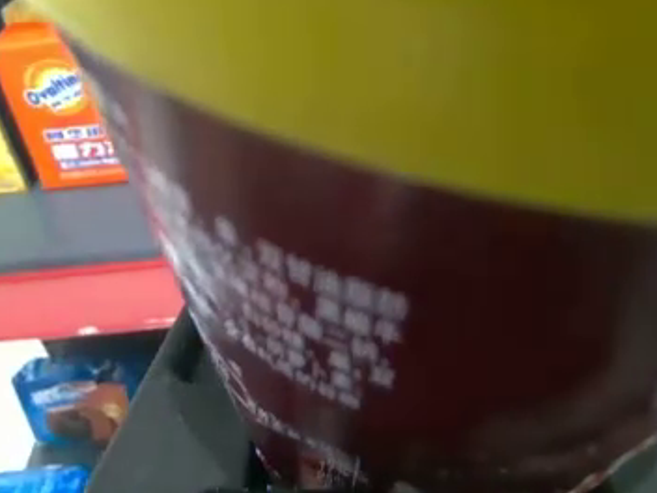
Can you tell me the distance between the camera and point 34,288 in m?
0.348

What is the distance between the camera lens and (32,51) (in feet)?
1.129

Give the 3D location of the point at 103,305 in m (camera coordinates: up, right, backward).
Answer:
(-0.034, -0.130, -0.355)

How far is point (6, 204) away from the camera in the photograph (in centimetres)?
39.1

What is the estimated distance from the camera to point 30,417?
2.223 feet

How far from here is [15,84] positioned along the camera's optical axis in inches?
13.89

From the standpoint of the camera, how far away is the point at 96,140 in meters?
0.380

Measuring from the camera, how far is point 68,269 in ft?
1.141

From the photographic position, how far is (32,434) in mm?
698

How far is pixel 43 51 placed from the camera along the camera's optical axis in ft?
1.132

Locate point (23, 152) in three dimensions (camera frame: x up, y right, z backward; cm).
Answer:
(6.0, -19.5, -39.0)
